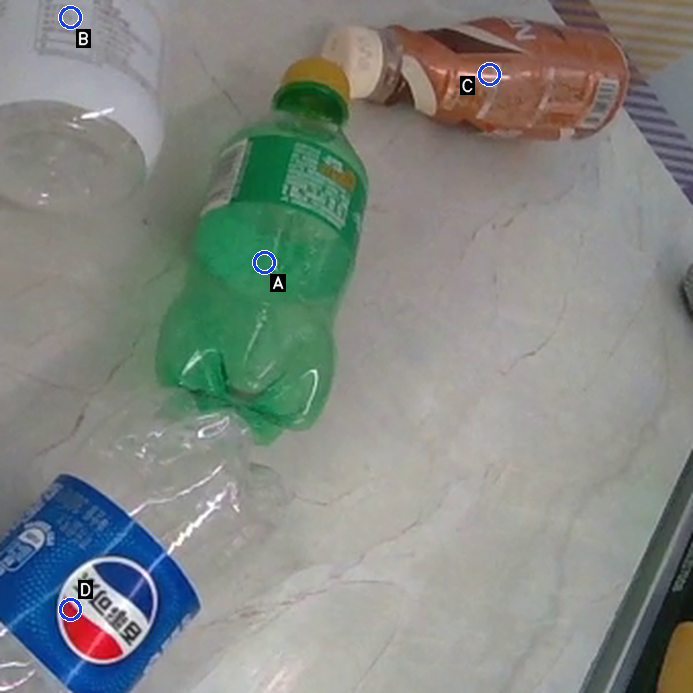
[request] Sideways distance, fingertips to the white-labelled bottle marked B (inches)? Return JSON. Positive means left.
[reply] {"left_in": 2.2}
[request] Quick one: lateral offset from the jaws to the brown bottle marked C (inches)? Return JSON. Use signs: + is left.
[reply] {"left_in": -4.5}
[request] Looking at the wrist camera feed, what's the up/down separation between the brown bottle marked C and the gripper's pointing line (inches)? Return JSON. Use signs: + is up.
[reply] {"up_in": 1.2}
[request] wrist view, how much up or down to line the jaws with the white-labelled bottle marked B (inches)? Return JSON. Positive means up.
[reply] {"up_in": 2.4}
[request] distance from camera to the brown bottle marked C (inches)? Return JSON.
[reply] {"value_in": 15.2}
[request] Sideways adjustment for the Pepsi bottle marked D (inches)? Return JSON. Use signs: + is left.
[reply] {"left_in": 1.8}
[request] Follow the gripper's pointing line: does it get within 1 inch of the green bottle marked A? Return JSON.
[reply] {"value": true}
